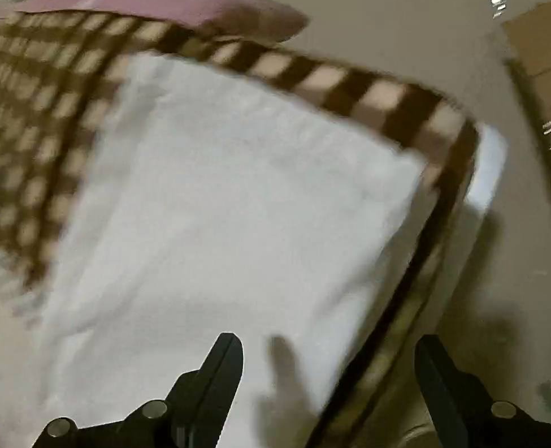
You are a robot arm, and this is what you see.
(1) how far away is the spot at pixel x=61, y=426 from the camera in this shot
Answer in a sentence.
Solution: The scene depth at the spot at pixel x=61, y=426 is 6.4 cm.
(2) Please estimate how far the spot at pixel x=147, y=414 lies from the spot at pixel x=180, y=440. Answer in a sentence.
Solution: The straight-line distance between the spot at pixel x=147, y=414 and the spot at pixel x=180, y=440 is 1.1 cm.
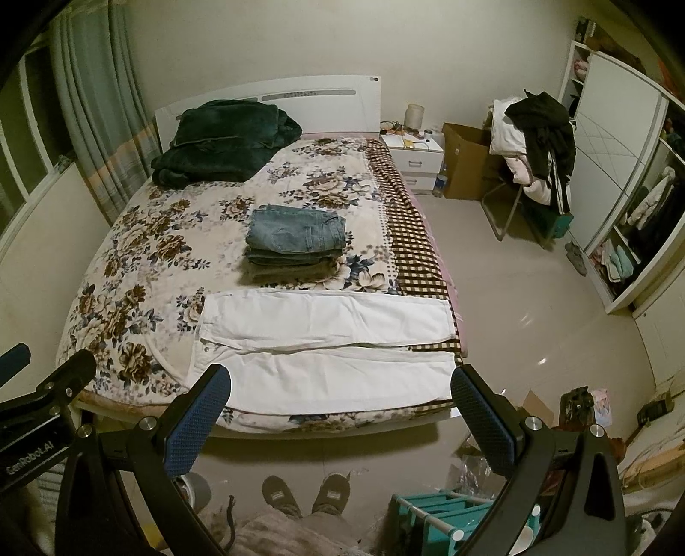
(3) how far away is the spot at pixel x=473, y=279 from the camera in this shot
Answer in a sentence.
Solution: The scene depth at the spot at pixel x=473, y=279 is 166.9 cm.
(4) Please estimate how far the spot at pixel x=495, y=360 lies from the spot at pixel x=456, y=448. Answer in a sentence.
Solution: The straight-line distance between the spot at pixel x=495, y=360 and the spot at pixel x=456, y=448 is 58.9 cm.
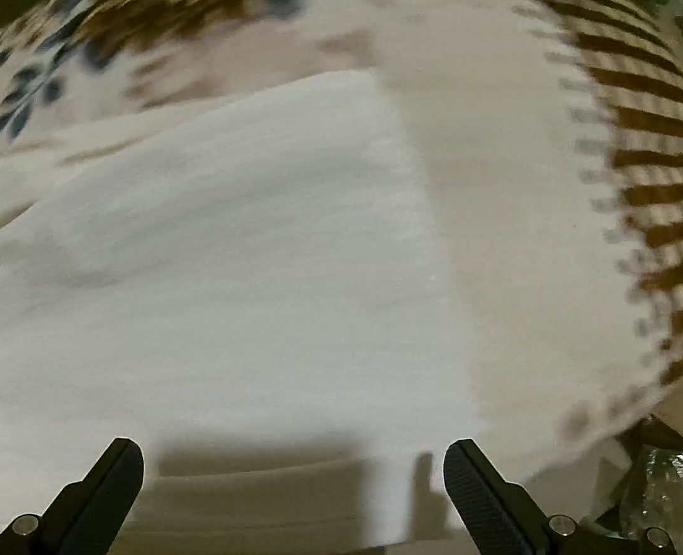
(5) how far away is the spot at pixel x=76, y=542 from the camera in this shot
Answer in a sentence.
Solution: The scene depth at the spot at pixel x=76, y=542 is 5.0 cm.
(6) Please estimate how far the spot at pixel x=59, y=523 lies from the spot at pixel x=92, y=502. Answer in a sentence.
Solution: The straight-line distance between the spot at pixel x=59, y=523 and the spot at pixel x=92, y=502 is 1.1 cm.
